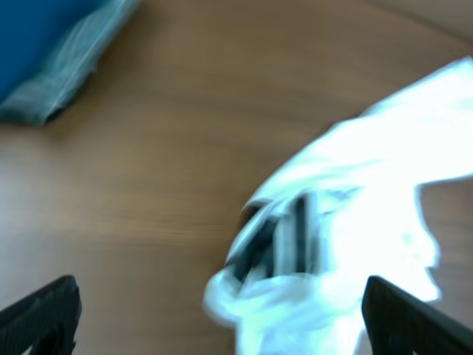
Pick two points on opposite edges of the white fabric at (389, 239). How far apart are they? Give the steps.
True size: about 24.7 cm
Edges: (318, 139), (432, 299)
Size in pixels = sqrt((432 - 318)^2 + (299 - 139)^2) = 196 px
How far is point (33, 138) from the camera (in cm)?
27.9
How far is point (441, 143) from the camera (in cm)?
46.6
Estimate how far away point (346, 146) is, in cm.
40.0
